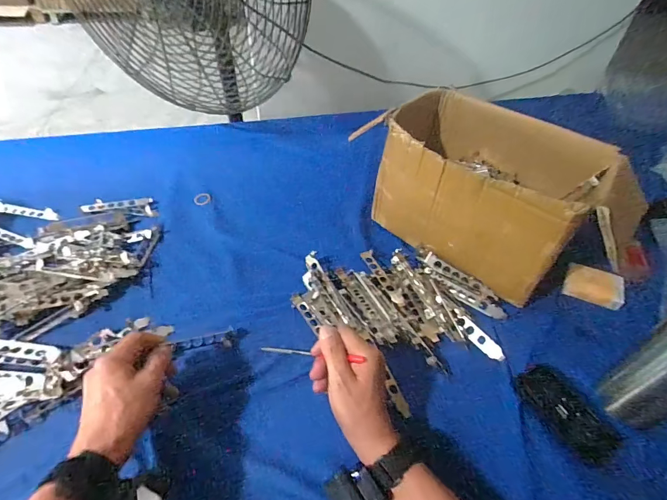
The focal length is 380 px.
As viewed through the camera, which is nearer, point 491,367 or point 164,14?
point 491,367

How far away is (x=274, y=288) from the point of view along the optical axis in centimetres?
58.8

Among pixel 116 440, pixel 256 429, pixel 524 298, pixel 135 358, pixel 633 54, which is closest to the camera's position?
pixel 116 440

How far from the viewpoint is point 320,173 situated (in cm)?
80.2

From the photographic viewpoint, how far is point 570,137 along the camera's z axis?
52.5 centimetres

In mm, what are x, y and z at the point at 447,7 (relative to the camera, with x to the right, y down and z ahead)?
(449, -953, 1482)

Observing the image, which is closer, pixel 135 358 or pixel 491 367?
pixel 135 358

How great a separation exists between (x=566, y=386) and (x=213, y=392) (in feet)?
1.409

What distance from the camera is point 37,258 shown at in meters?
0.598

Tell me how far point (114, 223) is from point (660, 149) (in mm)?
1181

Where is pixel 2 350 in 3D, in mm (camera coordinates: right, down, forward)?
(-428, 129, 486)

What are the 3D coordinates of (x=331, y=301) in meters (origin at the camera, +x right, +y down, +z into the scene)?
(-0.002, 0.075, 0.551)

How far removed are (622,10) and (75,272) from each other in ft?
5.280

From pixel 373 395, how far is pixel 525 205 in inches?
11.52

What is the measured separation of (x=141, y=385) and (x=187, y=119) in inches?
94.28

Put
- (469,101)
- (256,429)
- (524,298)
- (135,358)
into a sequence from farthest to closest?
(469,101) > (524,298) > (256,429) > (135,358)

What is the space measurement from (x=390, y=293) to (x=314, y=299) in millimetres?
113

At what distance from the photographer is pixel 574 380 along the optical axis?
0.462 metres

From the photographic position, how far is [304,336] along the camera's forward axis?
1.693ft

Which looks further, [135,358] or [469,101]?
[469,101]

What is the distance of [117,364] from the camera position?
375mm

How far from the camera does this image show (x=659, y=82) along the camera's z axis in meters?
0.938

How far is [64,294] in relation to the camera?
0.534 m
